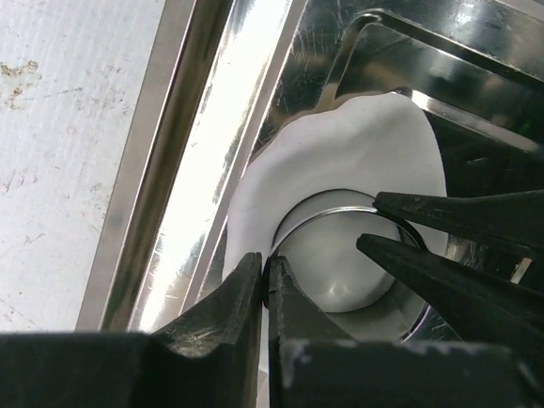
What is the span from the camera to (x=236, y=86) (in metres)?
0.157

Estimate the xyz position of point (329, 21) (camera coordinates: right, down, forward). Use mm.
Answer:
(21, -67, 149)

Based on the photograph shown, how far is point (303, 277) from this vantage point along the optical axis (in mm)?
163

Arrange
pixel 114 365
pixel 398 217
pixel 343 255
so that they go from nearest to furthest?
pixel 114 365 → pixel 398 217 → pixel 343 255

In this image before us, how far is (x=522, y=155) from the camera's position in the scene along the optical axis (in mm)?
159

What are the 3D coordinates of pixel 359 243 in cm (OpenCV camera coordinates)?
(3.1, 1.4, 14.1)

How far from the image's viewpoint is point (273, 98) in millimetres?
158

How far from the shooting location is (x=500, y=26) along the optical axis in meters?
0.146

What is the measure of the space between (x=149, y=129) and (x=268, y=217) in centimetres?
6.0

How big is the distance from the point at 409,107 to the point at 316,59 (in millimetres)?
39

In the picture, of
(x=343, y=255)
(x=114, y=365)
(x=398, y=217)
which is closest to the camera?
(x=114, y=365)

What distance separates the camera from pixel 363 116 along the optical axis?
0.459 ft

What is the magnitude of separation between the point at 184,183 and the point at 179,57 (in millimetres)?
49

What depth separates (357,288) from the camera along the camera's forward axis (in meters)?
0.164

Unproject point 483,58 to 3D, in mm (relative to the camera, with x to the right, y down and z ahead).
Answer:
(79, -54, 150)

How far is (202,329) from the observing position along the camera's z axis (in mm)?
75

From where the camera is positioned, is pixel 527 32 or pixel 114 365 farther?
pixel 527 32

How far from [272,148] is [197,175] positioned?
0.040m

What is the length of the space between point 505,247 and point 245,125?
0.103m

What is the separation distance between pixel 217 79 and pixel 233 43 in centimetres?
1.4

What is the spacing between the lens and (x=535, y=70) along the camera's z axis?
0.491 feet

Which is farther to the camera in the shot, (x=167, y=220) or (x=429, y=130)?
(x=167, y=220)

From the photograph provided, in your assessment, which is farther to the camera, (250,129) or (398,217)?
(250,129)
